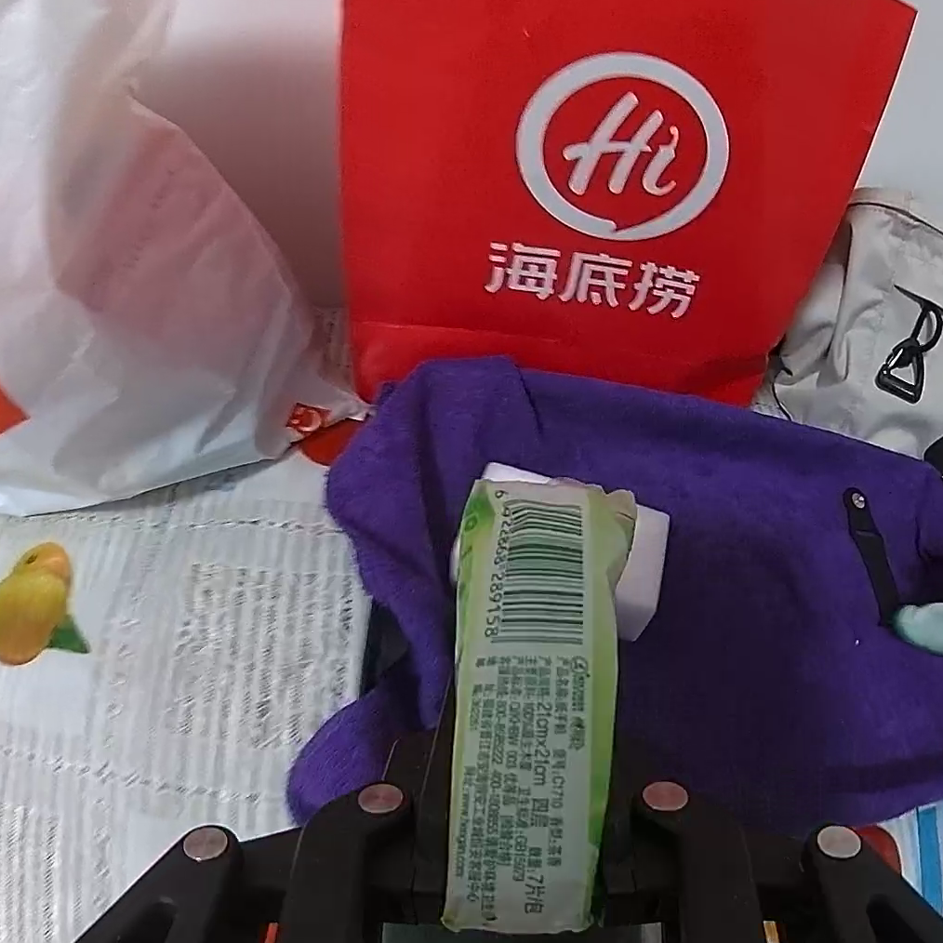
### What would you say the width of the green tissue pack at pixel (533,688) is?
2.3 centimeters

### Which one's further back, the green tissue pack at pixel (533,688) or the purple towel at pixel (714,549)?
the purple towel

### Estimate the distance from the camera to the white sponge block at pixel (644,577).
22.0 centimeters

